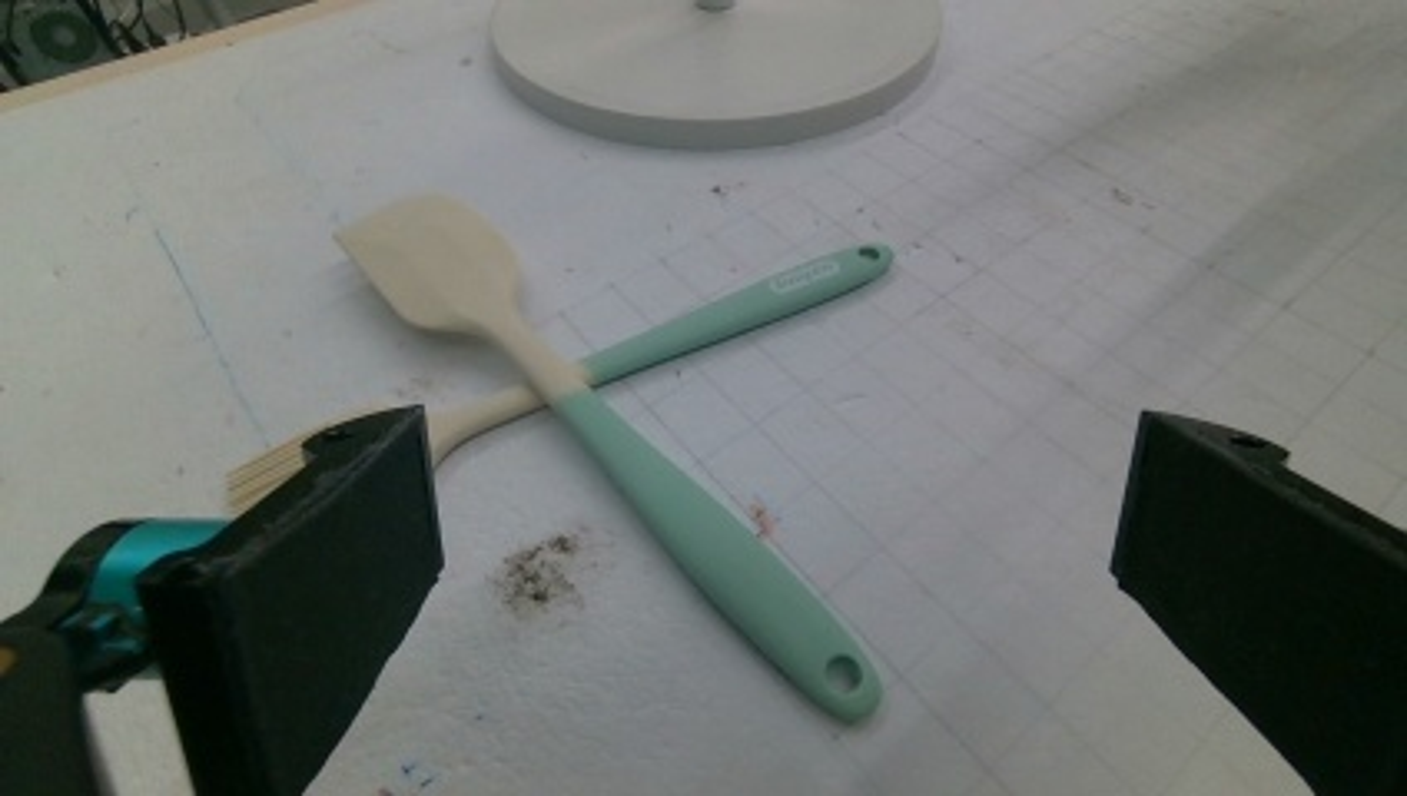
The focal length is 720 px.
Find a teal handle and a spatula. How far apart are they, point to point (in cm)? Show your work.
Teal handle: at (748, 585), depth ≈ 16.1 cm
Spatula: at (426, 247), depth ≈ 22.3 cm
Offset in the image plane ≈ 13.1 cm
Depth offset = 22.3 - 16.1 = 6.2 cm
Distance = sqrt(offset in the image plane^2 + depth offset^2) = sqrt(13.1^2 + 6.2^2) = 14.5 cm
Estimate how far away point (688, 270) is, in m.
0.237
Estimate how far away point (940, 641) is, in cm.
16.0
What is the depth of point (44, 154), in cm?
29.1
